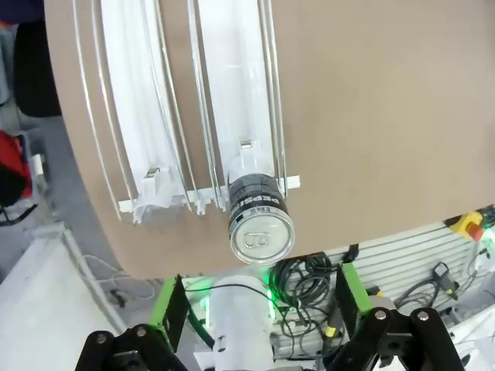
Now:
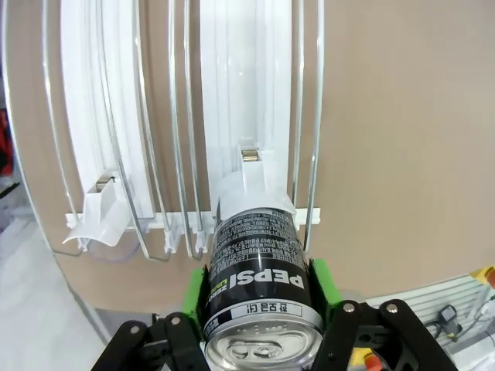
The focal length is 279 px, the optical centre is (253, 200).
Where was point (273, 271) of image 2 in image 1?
[262, 196]
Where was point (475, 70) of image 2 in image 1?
[402, 62]
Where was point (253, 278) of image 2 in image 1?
[252, 200]
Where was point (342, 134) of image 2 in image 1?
[305, 123]
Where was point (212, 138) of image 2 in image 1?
[221, 136]
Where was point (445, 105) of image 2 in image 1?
[380, 92]
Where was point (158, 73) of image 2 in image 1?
[183, 98]
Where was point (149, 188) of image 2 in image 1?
[183, 174]
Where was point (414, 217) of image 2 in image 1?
[371, 176]
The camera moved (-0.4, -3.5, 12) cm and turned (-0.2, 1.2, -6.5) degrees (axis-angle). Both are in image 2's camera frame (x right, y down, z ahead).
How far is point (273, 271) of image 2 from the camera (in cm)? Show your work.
In image 1: (262, 196)
Lens distortion: small
Corrected for the turn = (262, 196) rotated by (0.2, -1.2, 6.5) degrees = (257, 196)
Shift in y = 196 - 271 = -75 px
Pixels from centre = 196 - 200 = -4 px
Depth = (focal length * move down - pixels from centre * move ahead) / shift = (279 * (-3.5) - (-4) * 12) / (-75) = (-976.5 - (-48)) / (-75) = -928.5 / (-75) = 12.4 cm
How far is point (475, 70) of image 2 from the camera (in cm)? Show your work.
In image 1: (402, 62)
Lens distortion: too large to triangulate
Estimated depth: about 19.0 cm
